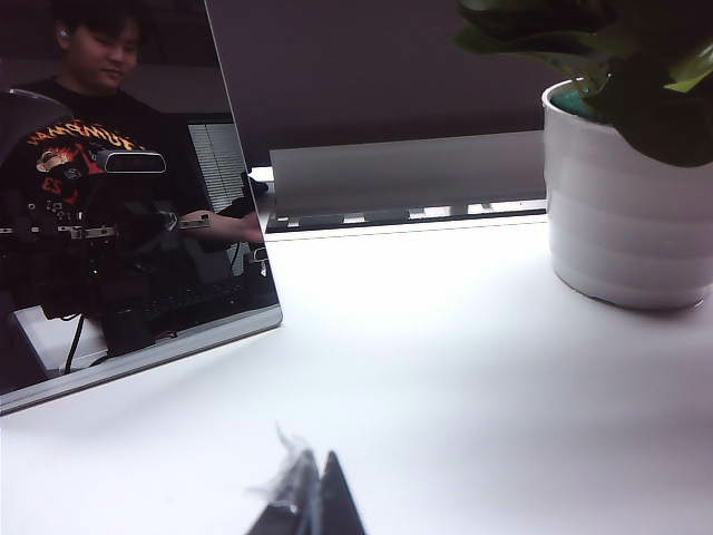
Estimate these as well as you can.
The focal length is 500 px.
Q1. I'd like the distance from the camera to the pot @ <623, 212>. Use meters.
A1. 0.314

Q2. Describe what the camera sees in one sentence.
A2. A white tabletop with a potted green plant on the right, a glossy dark panel on the left reflecting a person and some equipment, and dark gripper tips at the bottom.

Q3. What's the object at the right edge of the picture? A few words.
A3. Green plant in a white pot

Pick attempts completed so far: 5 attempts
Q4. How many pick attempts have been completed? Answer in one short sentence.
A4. 5 attempts have been completed.

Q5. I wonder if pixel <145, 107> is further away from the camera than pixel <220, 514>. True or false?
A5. true

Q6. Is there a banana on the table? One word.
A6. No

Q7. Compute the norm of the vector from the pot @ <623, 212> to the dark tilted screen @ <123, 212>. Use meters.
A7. 0.304

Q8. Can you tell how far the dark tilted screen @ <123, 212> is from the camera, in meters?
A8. 0.303

